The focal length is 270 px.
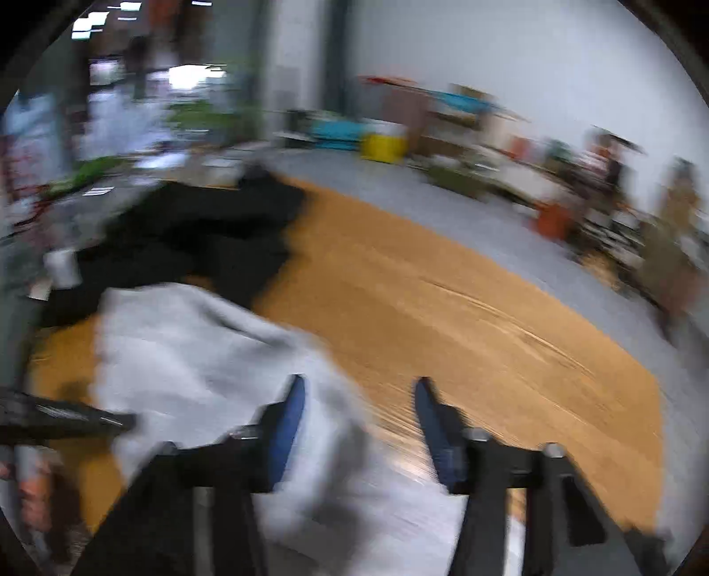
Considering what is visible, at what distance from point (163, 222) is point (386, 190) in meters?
1.70

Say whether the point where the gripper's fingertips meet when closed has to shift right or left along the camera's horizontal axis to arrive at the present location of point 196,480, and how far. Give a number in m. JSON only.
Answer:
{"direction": "left", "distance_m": 0.050}

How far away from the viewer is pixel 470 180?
1.83 metres

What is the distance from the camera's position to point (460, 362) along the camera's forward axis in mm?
293

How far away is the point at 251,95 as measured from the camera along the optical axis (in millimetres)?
1854

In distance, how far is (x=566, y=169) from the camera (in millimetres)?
1543

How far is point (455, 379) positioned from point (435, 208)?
1.63 m

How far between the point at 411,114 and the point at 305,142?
1072 mm

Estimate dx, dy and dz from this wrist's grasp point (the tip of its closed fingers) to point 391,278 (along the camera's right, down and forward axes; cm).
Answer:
(5.0, -7.5, 24.3)

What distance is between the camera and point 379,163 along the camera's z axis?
2.16 m

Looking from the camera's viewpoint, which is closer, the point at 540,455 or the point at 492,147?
the point at 540,455

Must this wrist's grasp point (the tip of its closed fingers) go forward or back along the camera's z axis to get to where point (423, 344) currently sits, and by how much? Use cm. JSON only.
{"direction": "forward", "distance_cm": 17.1}

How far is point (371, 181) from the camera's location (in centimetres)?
182.6

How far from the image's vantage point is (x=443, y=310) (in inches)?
13.63

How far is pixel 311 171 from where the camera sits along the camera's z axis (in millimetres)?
1861

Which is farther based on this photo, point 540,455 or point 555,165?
point 555,165

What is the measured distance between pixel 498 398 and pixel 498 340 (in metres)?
0.09

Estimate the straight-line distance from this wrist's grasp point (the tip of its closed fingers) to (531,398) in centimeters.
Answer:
27.7

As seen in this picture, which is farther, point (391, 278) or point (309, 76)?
point (309, 76)

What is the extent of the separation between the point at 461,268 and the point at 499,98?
2.44 m

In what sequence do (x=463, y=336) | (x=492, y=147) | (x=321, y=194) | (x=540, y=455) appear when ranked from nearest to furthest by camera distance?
(x=540, y=455) → (x=463, y=336) → (x=321, y=194) → (x=492, y=147)

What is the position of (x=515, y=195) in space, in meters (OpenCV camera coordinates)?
(1.494, -1.031, 2.032)

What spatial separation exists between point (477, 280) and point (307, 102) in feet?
9.42

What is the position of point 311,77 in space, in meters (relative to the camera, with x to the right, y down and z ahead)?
(-0.445, -2.386, 2.032)

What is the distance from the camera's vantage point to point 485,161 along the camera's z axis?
1754 millimetres

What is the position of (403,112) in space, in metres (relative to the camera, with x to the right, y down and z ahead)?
(0.463, -1.818, 2.029)

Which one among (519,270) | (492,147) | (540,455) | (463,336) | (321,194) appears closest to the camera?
(540,455)
